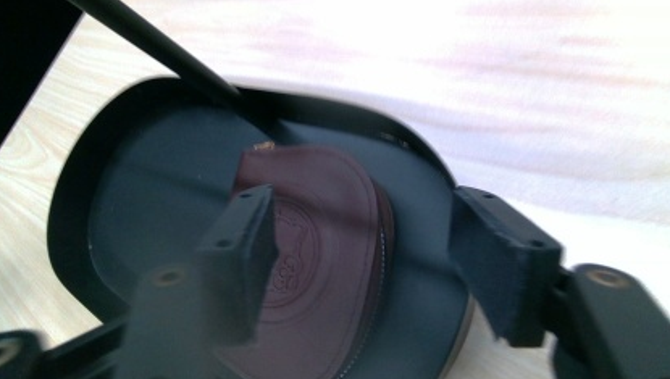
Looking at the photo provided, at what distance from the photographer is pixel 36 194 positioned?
32.4cm

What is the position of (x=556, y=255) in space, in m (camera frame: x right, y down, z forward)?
(0.044, 0.013, 0.069)

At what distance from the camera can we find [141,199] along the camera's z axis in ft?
0.840

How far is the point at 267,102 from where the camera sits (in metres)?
0.203

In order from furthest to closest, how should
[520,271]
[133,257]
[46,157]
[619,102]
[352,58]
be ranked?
[46,157] → [133,257] → [352,58] → [619,102] → [520,271]

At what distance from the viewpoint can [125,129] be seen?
0.280 meters

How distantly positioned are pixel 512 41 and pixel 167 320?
195mm

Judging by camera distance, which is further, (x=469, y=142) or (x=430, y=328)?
(x=469, y=142)

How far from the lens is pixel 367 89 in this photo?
0.205 meters

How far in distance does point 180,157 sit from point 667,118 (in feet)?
0.884

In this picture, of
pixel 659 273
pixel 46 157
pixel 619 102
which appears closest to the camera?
pixel 659 273

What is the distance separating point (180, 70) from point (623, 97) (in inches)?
7.78

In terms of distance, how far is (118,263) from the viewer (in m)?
0.244

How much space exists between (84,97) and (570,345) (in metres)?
0.428

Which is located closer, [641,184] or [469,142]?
[641,184]

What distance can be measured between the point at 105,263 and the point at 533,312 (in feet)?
0.900

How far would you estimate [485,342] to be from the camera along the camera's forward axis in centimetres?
14.0

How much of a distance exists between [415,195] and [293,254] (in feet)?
0.211

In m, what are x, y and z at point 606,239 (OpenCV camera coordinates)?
(0.105, 0.019, 0.135)

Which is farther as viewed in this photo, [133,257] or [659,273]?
[133,257]

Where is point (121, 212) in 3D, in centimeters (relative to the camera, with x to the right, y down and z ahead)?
(-16.1, 1.7, 26.1)

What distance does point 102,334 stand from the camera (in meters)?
0.062

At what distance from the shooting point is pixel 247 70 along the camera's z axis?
10.09 inches
